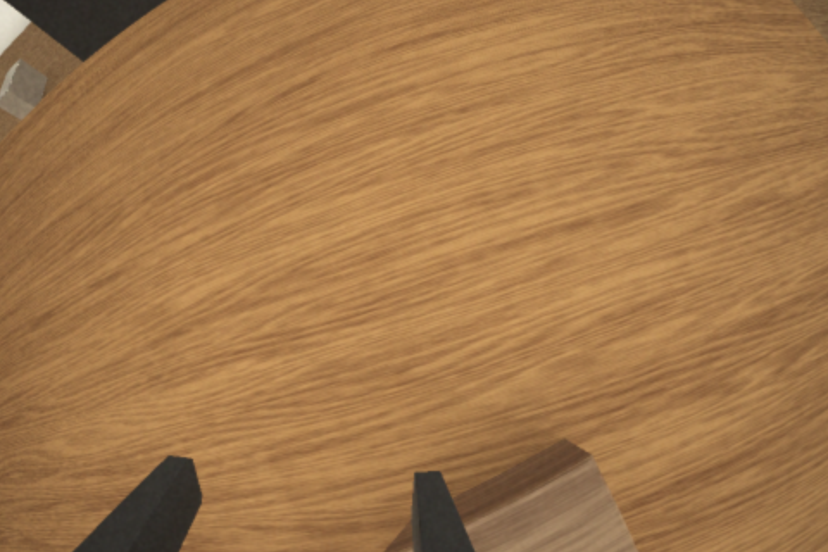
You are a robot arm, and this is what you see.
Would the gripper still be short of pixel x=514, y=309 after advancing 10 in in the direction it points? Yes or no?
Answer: No.
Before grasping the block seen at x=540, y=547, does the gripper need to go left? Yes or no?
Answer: No.
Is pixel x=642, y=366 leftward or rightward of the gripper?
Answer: Right.
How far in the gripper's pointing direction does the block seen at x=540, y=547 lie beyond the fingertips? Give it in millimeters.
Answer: 20 mm.
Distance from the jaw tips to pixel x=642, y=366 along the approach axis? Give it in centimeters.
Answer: 9.5 cm.
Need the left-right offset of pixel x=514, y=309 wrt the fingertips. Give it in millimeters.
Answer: 80 mm to the right.
